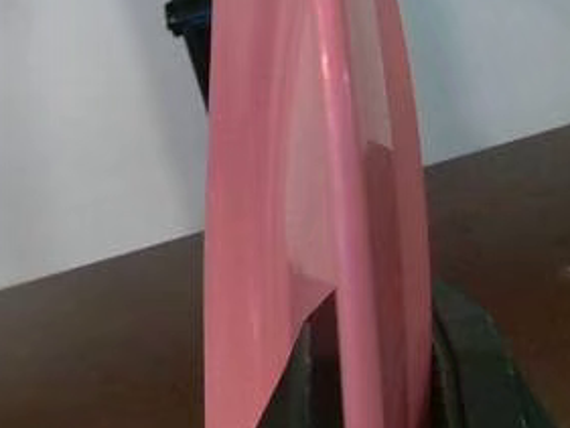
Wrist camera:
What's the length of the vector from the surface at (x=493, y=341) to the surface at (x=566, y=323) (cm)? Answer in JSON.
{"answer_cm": 37}
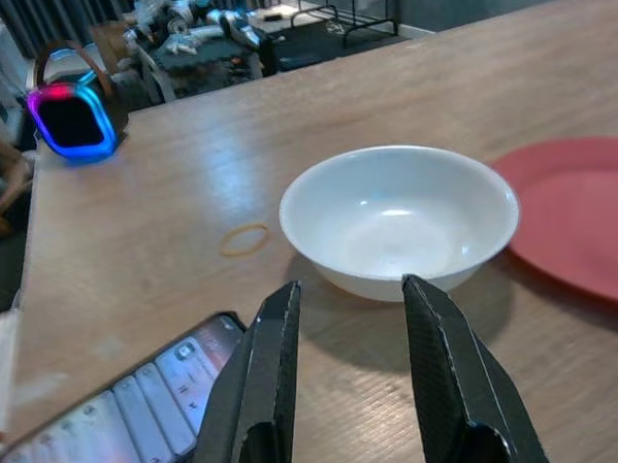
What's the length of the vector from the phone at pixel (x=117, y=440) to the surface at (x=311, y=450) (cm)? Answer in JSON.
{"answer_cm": 9}
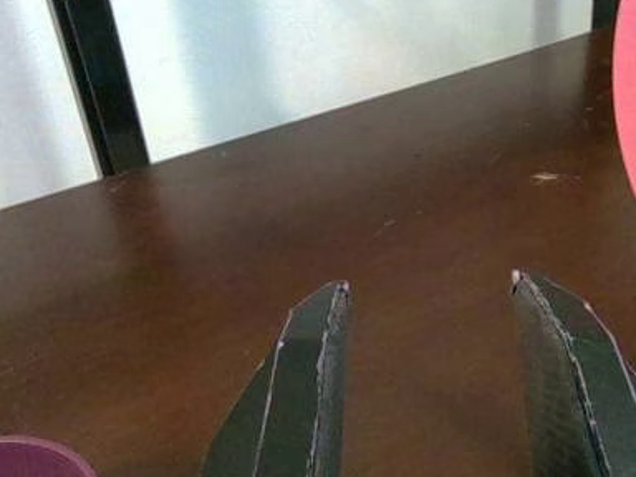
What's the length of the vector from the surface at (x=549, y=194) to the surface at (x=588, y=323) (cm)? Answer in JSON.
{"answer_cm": 40}
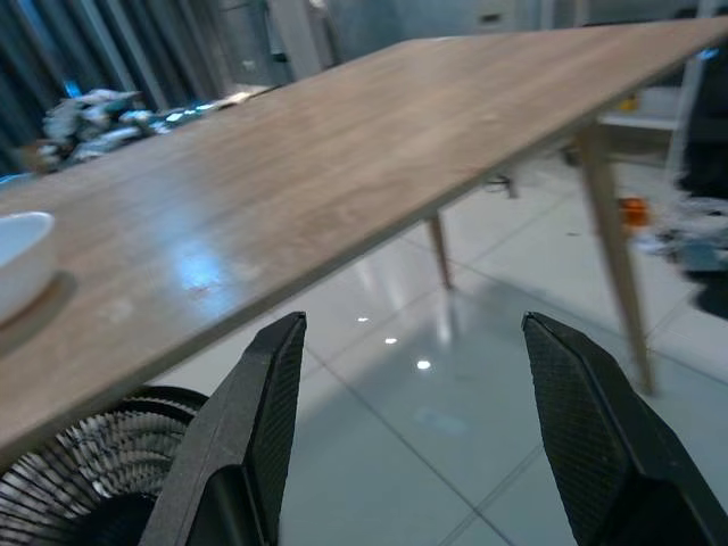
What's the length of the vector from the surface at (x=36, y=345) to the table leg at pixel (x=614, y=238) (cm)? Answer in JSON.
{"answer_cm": 71}
